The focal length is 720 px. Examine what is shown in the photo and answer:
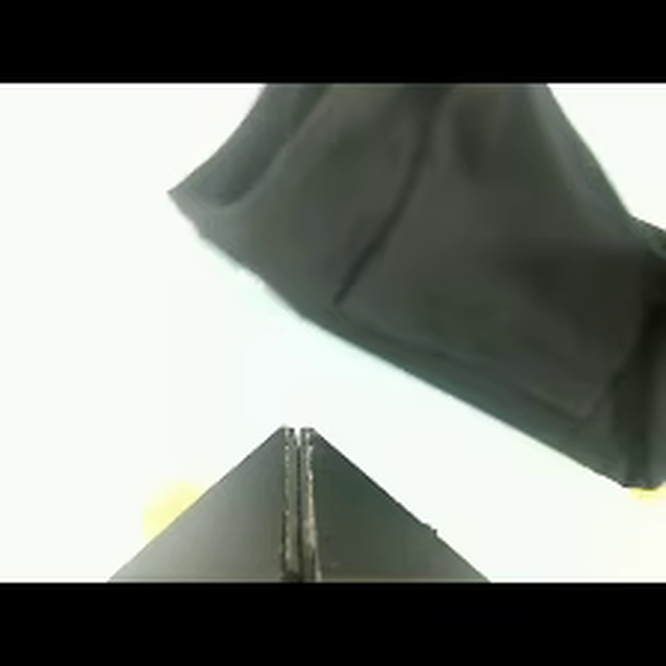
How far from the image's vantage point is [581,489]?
43.6cm

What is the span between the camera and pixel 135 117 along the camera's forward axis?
0.30 meters

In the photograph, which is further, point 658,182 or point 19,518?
point 658,182

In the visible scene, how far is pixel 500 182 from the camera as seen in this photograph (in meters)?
0.38

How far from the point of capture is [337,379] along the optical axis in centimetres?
35.8

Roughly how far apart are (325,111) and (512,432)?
0.679 ft

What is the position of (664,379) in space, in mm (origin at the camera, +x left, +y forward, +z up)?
(-219, 441, -21)

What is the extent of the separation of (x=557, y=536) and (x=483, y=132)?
9.52 inches

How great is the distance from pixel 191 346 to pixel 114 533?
0.296 feet

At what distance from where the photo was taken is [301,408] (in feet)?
1.15

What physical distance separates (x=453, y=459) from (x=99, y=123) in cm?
24.7

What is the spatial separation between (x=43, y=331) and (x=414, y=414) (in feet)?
0.63

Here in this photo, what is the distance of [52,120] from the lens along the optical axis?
29.0 cm

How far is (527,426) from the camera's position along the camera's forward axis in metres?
0.41

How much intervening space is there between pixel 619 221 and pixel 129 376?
0.971ft

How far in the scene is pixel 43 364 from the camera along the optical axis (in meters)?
0.30

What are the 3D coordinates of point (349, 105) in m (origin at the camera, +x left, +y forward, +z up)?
(-0.019, 0.341, 0.114)

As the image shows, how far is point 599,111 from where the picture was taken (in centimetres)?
41.0

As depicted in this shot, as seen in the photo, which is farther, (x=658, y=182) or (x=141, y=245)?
(x=658, y=182)

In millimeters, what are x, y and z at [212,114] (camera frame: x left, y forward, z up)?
(43, 317, 102)
